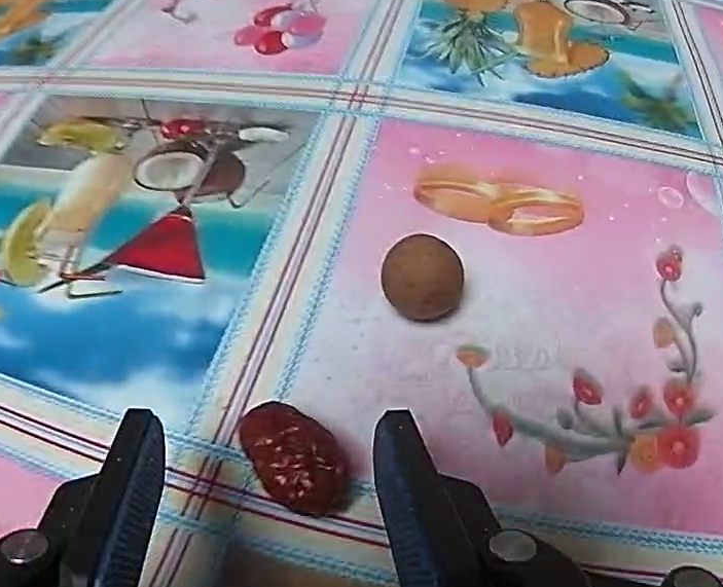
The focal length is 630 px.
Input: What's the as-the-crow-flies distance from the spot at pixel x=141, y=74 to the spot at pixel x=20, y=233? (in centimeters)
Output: ~9.5 cm
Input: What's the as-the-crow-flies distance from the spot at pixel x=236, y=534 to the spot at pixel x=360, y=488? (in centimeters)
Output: ~3.0 cm
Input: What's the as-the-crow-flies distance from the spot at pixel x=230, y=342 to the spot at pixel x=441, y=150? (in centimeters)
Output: ~9.7 cm
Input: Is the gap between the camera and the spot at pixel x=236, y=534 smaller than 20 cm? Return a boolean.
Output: true
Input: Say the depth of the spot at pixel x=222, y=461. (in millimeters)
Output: ~145 mm
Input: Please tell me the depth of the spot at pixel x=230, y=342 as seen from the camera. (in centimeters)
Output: ~16.6 cm
